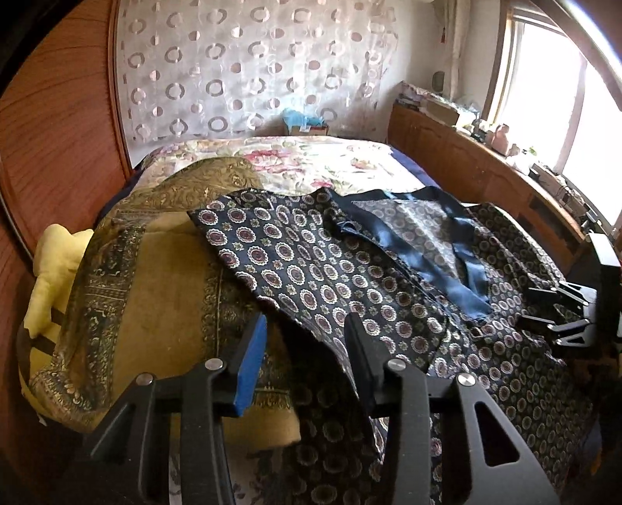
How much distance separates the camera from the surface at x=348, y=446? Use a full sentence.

Relative to the camera, the surface at x=348, y=446 sits at a depth of 10.1 centimeters.

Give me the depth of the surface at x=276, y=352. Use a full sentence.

From the lens, the surface at x=276, y=352 is about 11.5 centimeters away.

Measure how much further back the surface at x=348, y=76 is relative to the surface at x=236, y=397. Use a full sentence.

Along the viewing axis, the surface at x=348, y=76 lies beyond the surface at x=236, y=397 by 140.6 centimeters.

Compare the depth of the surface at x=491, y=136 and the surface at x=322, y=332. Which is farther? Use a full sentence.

In this photo, of the surface at x=491, y=136 and the surface at x=322, y=332, the more distant one is the surface at x=491, y=136.

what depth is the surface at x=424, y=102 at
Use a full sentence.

The depth of the surface at x=424, y=102 is 141.7 centimeters.

